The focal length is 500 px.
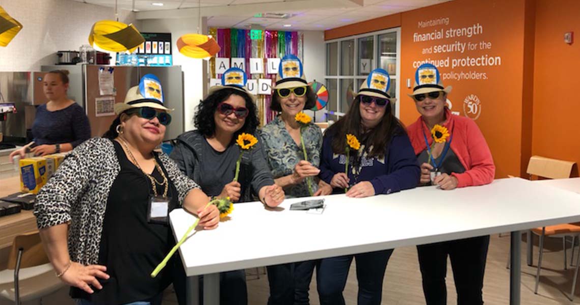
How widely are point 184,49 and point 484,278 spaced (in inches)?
135

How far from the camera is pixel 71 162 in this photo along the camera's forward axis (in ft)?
5.85

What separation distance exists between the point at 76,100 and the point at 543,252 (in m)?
5.16

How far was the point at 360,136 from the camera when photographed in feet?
8.56

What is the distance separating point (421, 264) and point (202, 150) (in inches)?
51.9

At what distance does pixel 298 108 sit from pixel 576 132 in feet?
11.6

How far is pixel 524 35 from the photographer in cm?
537

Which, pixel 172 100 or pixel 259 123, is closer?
pixel 259 123

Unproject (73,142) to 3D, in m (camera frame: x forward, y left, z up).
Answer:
(4.21, 1.81, 0.09)

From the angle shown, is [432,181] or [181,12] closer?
[432,181]

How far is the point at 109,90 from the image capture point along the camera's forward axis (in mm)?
5968

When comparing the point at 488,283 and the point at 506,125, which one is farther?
the point at 506,125

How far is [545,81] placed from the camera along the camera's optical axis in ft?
17.4

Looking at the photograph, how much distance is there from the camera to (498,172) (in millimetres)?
5879

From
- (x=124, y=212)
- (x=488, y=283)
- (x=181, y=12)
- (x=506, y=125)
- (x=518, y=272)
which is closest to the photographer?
(x=124, y=212)

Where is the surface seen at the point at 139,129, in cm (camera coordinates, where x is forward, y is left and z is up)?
(200, 60, 9)

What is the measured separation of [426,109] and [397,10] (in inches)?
202

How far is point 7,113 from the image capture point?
5.07 meters

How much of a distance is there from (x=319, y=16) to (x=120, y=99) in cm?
369

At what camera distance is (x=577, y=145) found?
4930mm

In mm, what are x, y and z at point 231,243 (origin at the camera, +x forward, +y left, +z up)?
(1811, 210, -328)

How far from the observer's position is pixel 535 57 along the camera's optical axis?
5.43m

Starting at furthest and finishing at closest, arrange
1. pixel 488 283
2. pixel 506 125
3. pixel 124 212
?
pixel 506 125 > pixel 488 283 > pixel 124 212
